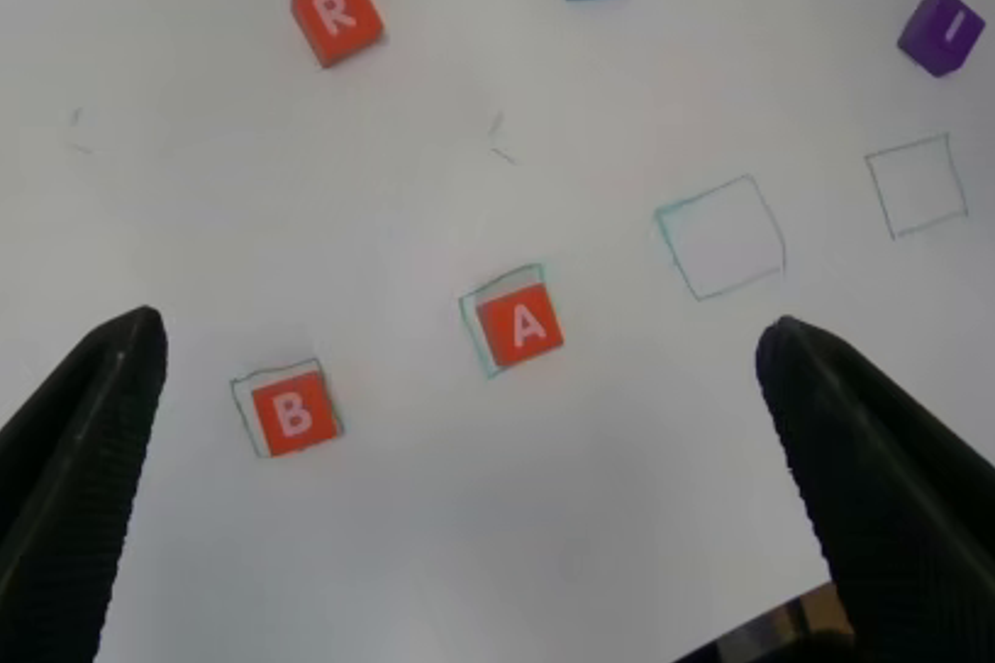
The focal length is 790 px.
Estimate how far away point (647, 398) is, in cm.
38.1
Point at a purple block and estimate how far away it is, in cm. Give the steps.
Pixel: (942, 30)
Edge pixels: (916, 13), (969, 55)
Size in the image = √((969 − 916)² + (55 − 13)²) = 68 px
Physical size ≈ 3.5 cm
Depth = focal length × physical size / size in the image = 790 × 3.5 / 68 = 40.7 cm
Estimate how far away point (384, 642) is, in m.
0.357
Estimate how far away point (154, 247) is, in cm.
33.8
